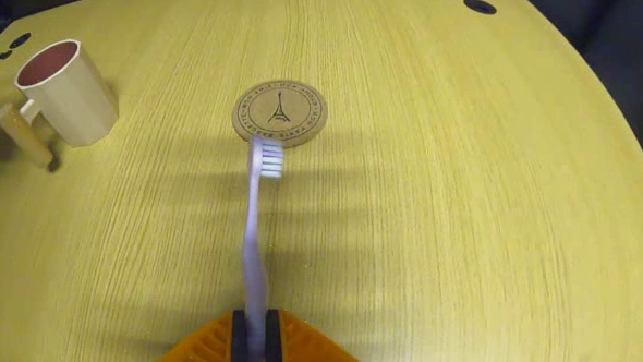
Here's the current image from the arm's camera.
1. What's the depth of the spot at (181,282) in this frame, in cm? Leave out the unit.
23.7
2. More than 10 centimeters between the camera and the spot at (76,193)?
Yes.
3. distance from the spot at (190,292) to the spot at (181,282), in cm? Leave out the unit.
1.1
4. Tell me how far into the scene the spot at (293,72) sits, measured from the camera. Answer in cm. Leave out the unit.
36.9
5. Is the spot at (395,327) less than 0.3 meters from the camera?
Yes.
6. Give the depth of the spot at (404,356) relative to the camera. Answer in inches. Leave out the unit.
8.4
